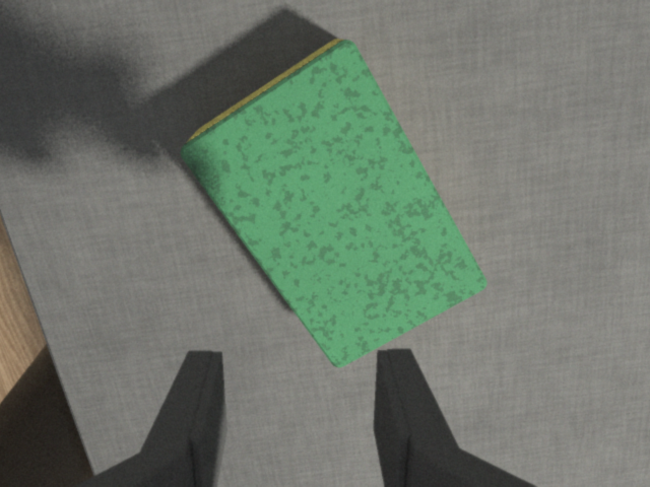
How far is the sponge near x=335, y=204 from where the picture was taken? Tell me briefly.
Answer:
Roughly 181 mm from the viewpoint.
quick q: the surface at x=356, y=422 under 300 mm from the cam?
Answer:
Yep
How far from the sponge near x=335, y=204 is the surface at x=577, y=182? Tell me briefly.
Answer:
Estimated: 106 mm.
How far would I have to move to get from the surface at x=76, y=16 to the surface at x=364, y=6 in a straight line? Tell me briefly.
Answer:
They're about 100 mm apart.
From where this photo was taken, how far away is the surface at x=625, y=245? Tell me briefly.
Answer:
Depth: 232 mm.
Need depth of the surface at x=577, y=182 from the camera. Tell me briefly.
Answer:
Estimated at 221 mm.
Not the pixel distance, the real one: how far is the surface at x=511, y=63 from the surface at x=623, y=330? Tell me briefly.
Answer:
My estimate is 132 mm.
